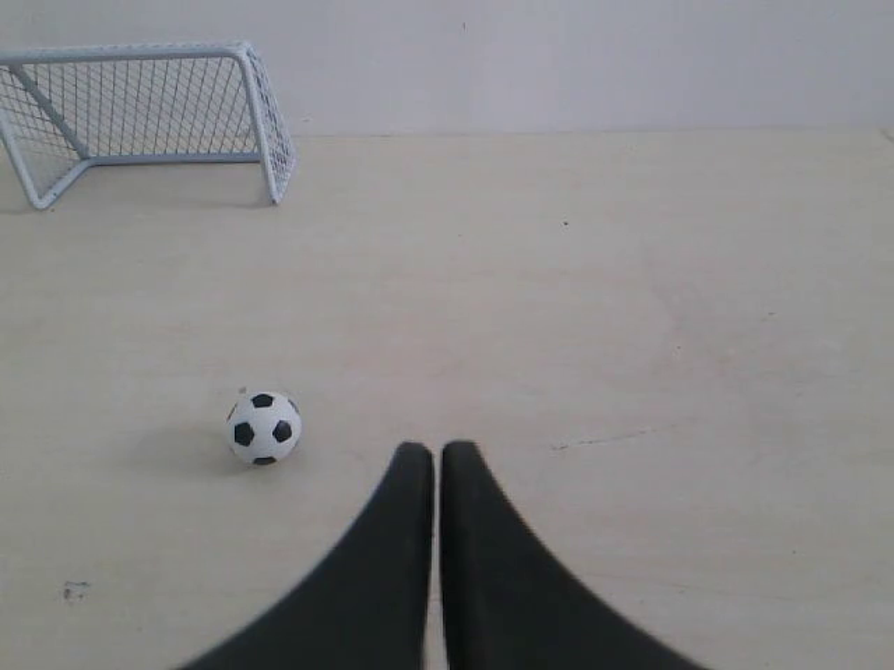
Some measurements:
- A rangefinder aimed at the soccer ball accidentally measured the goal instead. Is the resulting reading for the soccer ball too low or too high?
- Too high
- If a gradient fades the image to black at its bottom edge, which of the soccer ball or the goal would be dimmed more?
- The soccer ball
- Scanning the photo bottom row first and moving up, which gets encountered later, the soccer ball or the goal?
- The goal
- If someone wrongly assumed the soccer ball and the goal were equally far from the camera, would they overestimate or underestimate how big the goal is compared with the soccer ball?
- Underestimate
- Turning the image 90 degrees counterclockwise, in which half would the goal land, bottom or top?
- Bottom
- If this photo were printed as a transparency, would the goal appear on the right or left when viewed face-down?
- Right
